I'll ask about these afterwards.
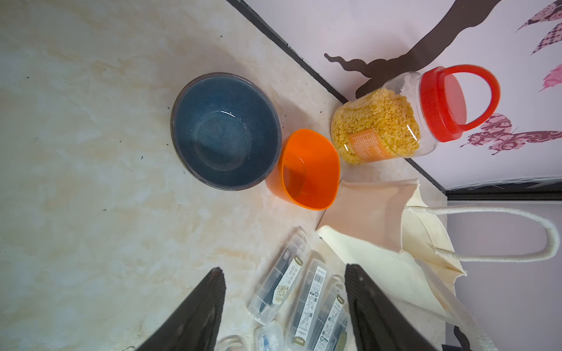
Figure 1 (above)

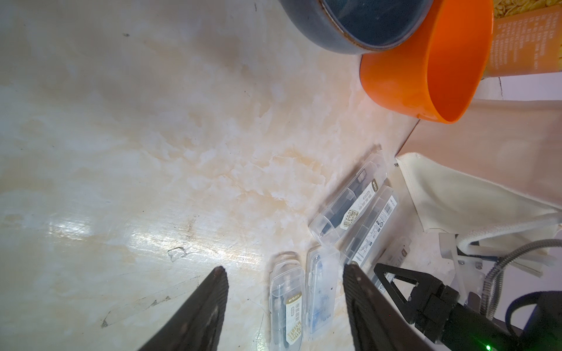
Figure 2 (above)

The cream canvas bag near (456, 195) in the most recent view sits twenty-seven centimetres from the camera.
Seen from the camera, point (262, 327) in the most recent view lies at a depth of twenty-four centimetres.
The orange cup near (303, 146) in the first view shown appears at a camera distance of thirty-four centimetres.
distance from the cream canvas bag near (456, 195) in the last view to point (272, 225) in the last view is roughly twenty-six centimetres
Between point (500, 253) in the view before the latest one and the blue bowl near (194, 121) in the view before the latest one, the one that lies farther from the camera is point (500, 253) in the view before the latest one.
